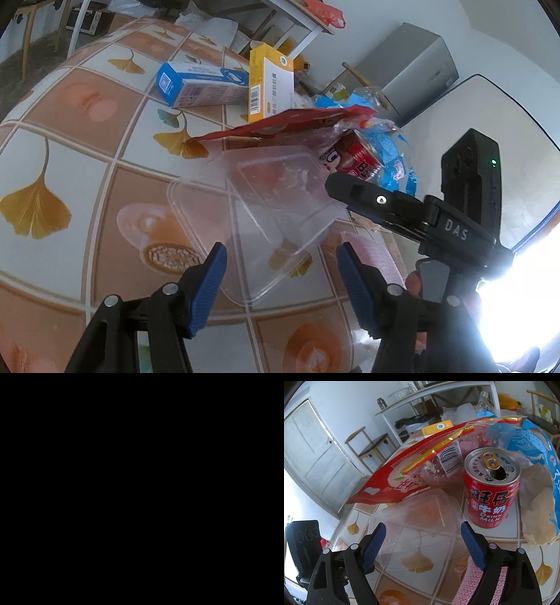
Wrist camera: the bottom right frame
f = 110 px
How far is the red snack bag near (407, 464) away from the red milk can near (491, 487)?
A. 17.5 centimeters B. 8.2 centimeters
B
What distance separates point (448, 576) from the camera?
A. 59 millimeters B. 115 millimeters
B
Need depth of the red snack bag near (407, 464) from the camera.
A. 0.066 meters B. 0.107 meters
B
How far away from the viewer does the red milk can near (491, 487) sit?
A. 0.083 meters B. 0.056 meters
A
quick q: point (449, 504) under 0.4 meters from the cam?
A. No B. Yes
B
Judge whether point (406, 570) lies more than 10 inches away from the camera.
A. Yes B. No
B
